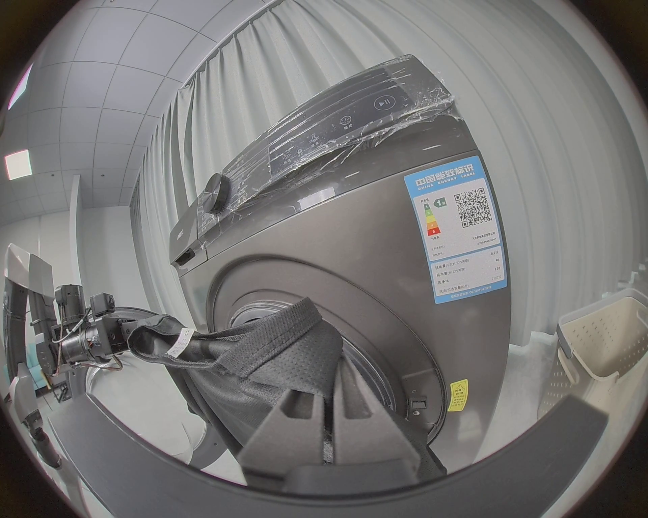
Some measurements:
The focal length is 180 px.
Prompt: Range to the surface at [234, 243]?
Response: 0.242 m.

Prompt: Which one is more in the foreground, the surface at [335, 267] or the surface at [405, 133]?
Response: The surface at [405, 133].

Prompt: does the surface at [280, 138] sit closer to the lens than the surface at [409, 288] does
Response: No.

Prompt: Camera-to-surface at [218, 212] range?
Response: 0.230 m.

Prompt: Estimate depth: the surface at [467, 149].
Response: 0.106 m.

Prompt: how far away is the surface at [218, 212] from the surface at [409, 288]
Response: 0.267 m.

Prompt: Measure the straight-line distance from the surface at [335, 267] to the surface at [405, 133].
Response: 0.143 m.

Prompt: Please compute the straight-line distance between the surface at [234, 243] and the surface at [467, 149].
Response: 0.296 m.

